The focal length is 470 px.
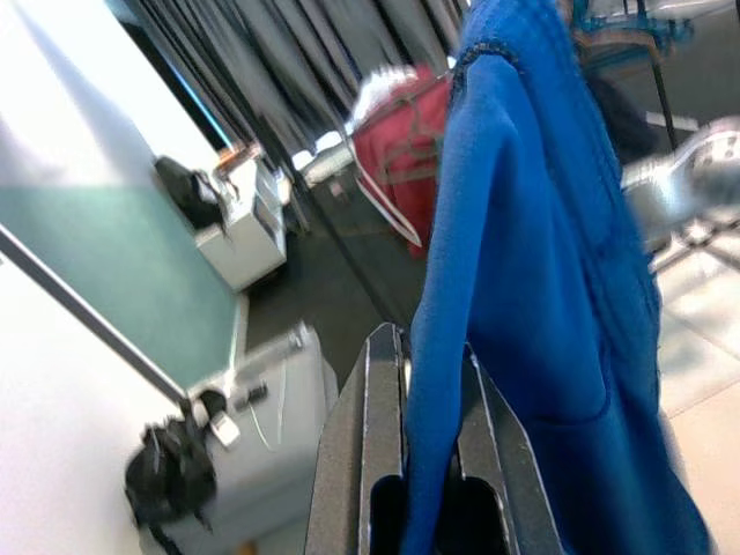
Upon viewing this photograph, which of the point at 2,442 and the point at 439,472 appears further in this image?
the point at 2,442

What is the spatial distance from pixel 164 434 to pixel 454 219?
1.218m

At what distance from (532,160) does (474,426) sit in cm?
5.6

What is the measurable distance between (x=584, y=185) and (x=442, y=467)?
79 mm

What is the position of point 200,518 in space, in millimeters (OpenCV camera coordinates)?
(-386, 535, 1032)

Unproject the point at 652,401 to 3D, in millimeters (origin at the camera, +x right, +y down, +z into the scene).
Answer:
(78, 35, 132)

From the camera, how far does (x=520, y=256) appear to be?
0.324 ft

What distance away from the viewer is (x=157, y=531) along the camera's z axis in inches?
40.81

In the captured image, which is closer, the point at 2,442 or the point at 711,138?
the point at 711,138

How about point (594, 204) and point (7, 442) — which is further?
point (7, 442)

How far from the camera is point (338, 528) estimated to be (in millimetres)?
61

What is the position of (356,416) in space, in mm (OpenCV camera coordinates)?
(-3, 22, 74)

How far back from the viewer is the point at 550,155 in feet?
0.350

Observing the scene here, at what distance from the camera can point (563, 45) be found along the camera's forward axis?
10.5 centimetres

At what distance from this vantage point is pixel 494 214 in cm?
9.4

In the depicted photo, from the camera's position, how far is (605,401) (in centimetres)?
12.0

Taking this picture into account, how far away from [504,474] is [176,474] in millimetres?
1127

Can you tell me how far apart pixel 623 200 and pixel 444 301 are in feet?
0.264

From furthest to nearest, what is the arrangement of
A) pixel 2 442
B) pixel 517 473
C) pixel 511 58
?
pixel 2 442 → pixel 511 58 → pixel 517 473

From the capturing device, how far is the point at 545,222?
0.328 feet

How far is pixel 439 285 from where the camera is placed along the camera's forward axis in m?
0.074

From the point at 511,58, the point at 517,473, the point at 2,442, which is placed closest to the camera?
the point at 517,473
